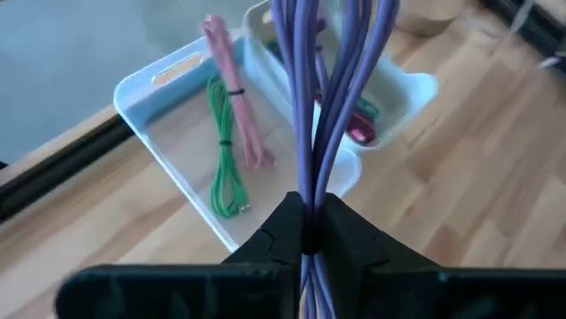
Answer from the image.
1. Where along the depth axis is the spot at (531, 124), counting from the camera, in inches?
about 17.5 in
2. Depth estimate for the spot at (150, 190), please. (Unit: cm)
about 29.7 cm
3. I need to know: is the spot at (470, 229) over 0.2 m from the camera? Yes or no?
yes
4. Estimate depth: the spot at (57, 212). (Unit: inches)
about 10.7 in
